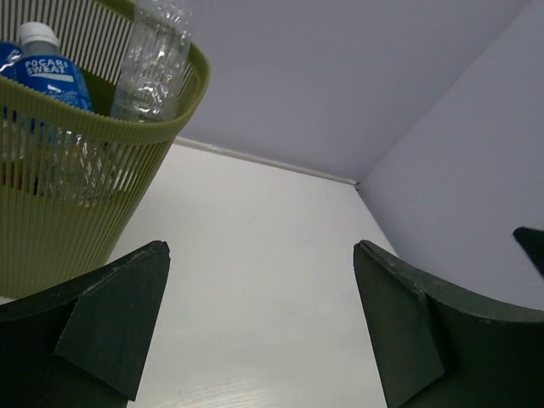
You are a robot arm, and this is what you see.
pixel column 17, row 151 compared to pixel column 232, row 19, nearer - pixel column 17, row 151
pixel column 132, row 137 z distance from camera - 242 millimetres
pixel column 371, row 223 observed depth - 980 millimetres
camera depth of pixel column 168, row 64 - 352 millimetres
